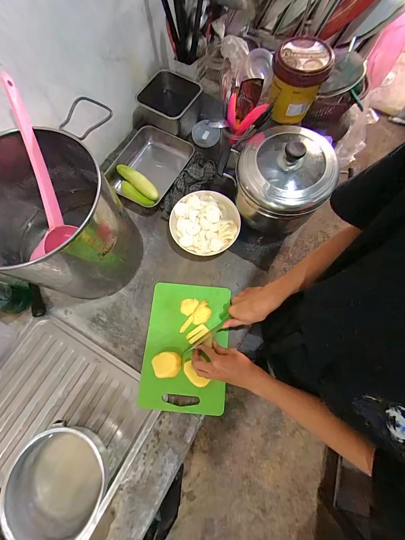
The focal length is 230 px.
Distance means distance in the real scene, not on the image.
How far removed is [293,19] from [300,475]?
5.914 ft

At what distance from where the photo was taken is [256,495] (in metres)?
1.089

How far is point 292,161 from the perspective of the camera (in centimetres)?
50.0

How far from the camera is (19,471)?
0.478 metres

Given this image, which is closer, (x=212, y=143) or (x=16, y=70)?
(x=16, y=70)

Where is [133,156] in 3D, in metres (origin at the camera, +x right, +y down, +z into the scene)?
(-0.212, -0.348, 0.712)

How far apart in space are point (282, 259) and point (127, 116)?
60.6cm

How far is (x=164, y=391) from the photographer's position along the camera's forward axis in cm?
54.6

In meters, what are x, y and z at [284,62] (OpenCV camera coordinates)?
(0.176, -0.446, 0.500)

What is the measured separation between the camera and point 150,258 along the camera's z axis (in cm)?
64.2

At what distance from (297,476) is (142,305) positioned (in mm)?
1161

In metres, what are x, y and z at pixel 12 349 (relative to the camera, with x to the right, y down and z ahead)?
(-0.471, 0.195, 0.576)

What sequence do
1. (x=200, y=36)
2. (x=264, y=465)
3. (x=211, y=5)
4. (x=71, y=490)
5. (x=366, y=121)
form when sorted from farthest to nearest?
(x=264, y=465) → (x=366, y=121) → (x=200, y=36) → (x=211, y=5) → (x=71, y=490)

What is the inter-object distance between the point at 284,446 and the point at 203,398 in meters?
0.911

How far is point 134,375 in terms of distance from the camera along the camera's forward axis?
56.1cm

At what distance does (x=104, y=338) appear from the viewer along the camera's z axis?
23.18 inches

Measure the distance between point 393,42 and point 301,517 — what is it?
2.126 m

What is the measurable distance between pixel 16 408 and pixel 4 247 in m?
0.377

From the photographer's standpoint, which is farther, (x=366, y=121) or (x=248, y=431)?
(x=248, y=431)

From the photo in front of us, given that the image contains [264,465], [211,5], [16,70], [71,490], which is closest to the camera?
[16,70]

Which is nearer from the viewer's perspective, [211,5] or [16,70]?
[16,70]

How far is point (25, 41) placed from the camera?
1.373ft

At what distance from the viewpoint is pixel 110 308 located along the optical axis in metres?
0.609
